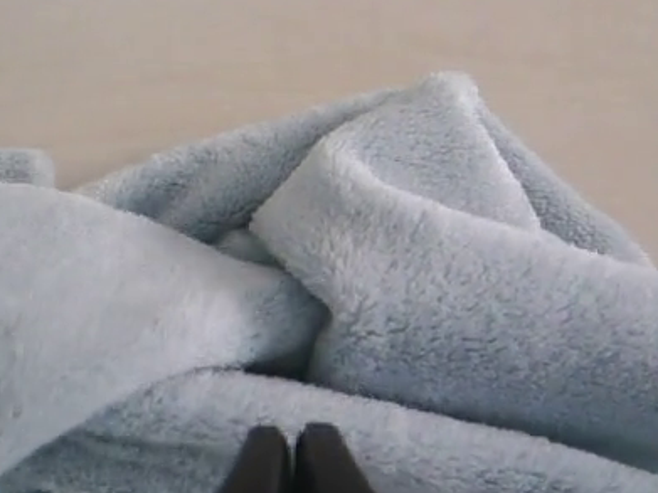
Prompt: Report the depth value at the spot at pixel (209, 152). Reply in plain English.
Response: Estimated at 0.229 meters.

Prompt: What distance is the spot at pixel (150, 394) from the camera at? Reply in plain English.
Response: Close to 0.177 meters.

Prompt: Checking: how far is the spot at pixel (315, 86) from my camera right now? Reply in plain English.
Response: Its depth is about 0.279 meters.

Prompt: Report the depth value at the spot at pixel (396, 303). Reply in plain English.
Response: I'd estimate 0.176 meters.

